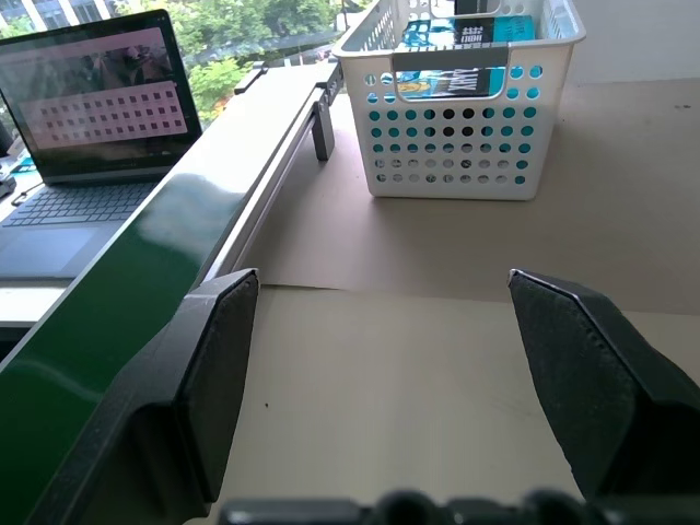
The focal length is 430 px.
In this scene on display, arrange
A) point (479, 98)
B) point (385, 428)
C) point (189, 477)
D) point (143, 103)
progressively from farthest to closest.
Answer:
point (143, 103) > point (479, 98) > point (385, 428) > point (189, 477)

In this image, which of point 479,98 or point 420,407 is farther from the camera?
point 479,98

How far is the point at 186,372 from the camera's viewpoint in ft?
0.205

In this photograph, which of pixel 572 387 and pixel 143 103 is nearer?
pixel 572 387

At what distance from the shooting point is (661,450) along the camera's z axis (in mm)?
61

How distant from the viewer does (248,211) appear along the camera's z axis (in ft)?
0.972

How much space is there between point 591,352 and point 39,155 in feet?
3.225

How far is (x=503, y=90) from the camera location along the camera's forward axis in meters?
0.302

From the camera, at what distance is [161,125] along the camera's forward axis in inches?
27.56

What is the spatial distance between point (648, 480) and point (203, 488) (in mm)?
68

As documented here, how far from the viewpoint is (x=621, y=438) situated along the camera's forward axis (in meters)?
0.064

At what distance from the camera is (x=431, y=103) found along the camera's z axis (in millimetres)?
325

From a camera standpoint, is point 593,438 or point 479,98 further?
point 479,98

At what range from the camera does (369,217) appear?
38.1cm

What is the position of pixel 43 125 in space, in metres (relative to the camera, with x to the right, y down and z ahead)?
(-0.548, -0.246, 0.759)

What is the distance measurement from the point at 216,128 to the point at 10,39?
553 millimetres

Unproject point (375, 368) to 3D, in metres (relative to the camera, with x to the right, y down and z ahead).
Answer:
(0.015, 0.061, 0.249)

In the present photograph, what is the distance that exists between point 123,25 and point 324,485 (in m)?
0.704

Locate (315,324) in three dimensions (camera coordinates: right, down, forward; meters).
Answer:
(-0.023, 0.041, 0.286)

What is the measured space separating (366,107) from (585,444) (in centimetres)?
31.3

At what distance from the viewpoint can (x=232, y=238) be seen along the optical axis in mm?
273

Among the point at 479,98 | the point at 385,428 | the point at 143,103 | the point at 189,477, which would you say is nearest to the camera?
the point at 189,477

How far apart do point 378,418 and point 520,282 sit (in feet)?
0.477
